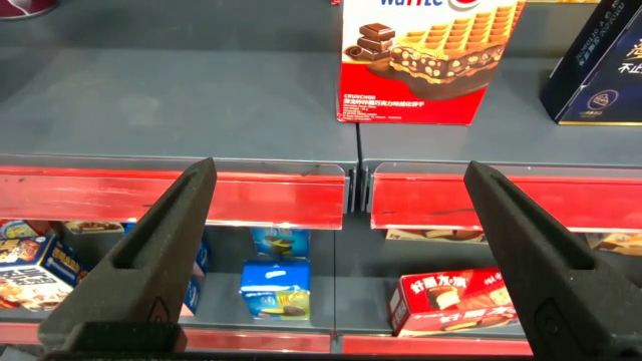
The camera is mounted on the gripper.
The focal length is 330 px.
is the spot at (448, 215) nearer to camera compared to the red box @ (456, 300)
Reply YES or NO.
YES
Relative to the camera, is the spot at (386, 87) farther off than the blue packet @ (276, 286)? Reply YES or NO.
NO
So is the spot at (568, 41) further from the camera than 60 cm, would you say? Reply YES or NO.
NO
